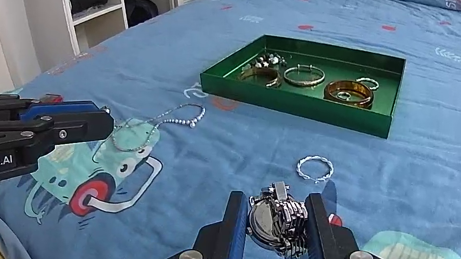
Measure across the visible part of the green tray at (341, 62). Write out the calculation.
True size ≈ 30.5 cm
Edge pixels: (228, 56), (397, 99)
Size in the image = √((397 - 228)² + (99 - 56)²) = 174 px
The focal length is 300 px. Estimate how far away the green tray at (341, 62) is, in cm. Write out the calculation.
Distance = focal length · true size / size in the image = 300 · 30.5 / 174 = 52.6 cm
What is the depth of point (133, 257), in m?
0.242
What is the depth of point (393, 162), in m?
0.334
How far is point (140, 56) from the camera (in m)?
0.653
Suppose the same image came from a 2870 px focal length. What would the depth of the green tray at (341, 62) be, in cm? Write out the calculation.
Distance = focal length · true size / size in the image = 2870 · 30.5 / 174 = 503.1 cm
